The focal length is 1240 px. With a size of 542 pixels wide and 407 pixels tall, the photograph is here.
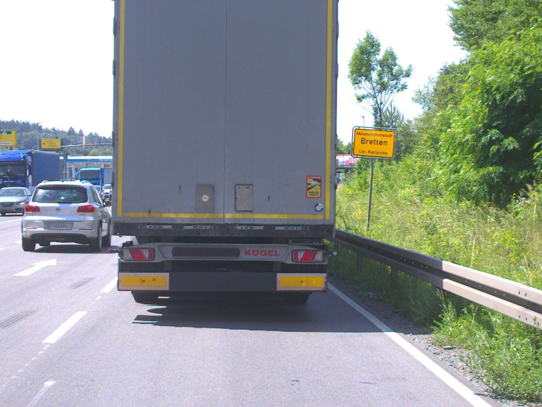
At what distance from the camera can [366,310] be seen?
16.0 metres

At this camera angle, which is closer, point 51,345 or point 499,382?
point 499,382

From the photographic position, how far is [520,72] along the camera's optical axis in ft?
90.1

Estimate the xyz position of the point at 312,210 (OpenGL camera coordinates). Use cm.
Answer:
(46, -8, -1386)

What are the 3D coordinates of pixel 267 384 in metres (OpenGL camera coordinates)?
(-0.03, -1.43, -9.83)

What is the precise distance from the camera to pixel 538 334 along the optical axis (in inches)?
403

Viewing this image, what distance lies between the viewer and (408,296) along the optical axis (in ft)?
56.4

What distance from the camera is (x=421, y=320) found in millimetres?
14929

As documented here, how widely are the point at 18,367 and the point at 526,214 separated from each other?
56.2 feet

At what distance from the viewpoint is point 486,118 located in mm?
28541

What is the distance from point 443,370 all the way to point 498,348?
0.99 metres

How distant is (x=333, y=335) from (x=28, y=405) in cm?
526

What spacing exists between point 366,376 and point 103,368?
2233 millimetres

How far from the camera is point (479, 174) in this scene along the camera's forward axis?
2809 cm

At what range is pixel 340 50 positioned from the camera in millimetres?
13805

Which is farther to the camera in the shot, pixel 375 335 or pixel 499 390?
pixel 375 335

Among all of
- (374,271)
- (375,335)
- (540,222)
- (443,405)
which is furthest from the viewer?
(540,222)

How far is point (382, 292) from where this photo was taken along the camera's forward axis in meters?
18.6

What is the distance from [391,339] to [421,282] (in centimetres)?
225

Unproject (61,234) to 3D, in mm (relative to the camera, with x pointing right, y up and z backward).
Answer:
(-4789, -710, -28315)

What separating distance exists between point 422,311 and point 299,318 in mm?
1421

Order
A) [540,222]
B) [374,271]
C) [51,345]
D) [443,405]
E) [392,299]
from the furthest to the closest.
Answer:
1. [540,222]
2. [374,271]
3. [392,299]
4. [51,345]
5. [443,405]

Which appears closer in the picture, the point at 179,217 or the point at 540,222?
the point at 179,217
